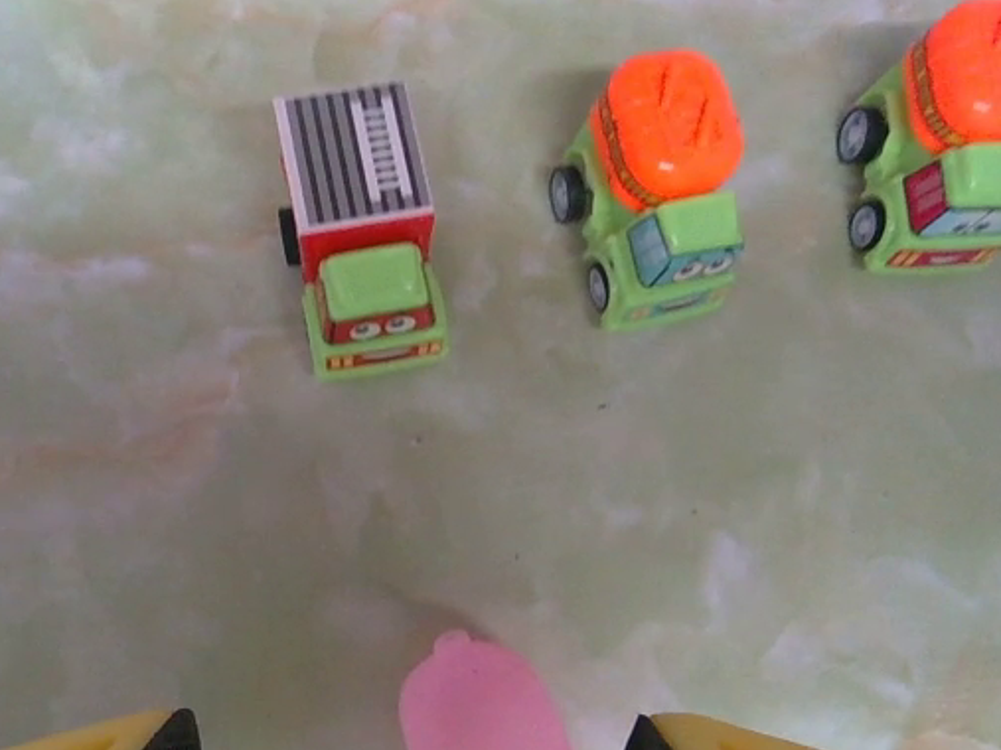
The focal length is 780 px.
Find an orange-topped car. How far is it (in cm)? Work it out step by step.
Pixel: (638, 176)
Edges: (646, 54), (646, 326)
Size in the image = 326 − 54 = 272 px
Physical size ≈ 5.5 cm
Distance = focal length × physical size ÷ size in the image = 780 × 5.5 ÷ 272 = 15.8 cm
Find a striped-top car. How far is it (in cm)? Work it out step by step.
Pixel: (358, 220)
Edges: (338, 92), (379, 373)
Size in the image = √((379 − 338)² + (373 − 92)²) = 284 px
Physical size ≈ 5.6 cm
Distance = focal length × physical size ÷ size in the image = 780 × 5.6 ÷ 284 = 15.4 cm
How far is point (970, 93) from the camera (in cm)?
15.5
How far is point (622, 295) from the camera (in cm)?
16.4
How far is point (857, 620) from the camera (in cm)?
17.1
